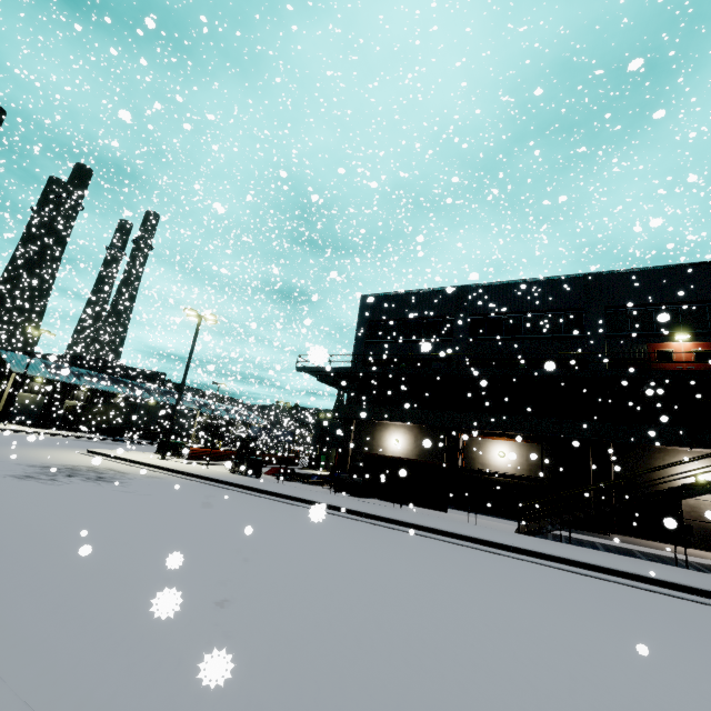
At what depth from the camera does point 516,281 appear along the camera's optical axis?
24.6 m

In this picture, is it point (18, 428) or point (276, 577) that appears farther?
point (18, 428)

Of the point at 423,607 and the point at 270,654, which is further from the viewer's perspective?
the point at 423,607

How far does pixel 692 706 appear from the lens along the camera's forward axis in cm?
414

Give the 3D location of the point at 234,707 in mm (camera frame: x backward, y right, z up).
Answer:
(-3129, -1061, -3095)

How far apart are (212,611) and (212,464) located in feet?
74.0

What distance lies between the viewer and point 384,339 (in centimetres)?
2823

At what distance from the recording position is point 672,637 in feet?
20.1

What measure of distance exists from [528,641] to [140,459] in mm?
21936

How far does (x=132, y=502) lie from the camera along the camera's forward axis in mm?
10609

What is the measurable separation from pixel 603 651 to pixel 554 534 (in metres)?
11.6

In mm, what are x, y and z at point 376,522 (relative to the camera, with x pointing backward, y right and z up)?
(-12438, 719, -5850)

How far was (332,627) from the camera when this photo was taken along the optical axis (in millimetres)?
4812

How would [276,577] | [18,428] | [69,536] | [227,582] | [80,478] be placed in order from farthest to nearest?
[18,428], [80,478], [69,536], [276,577], [227,582]

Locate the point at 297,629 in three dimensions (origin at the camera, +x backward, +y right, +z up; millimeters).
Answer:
(-4613, -757, -3554)

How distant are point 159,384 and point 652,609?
63.2 metres

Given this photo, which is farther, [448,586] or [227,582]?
[448,586]

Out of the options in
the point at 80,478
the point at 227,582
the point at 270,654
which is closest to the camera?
the point at 270,654

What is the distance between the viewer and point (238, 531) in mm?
9031

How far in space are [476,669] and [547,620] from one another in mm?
2649

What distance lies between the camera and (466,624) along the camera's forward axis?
215 inches

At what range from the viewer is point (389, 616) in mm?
5379

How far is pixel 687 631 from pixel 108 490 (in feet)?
50.2
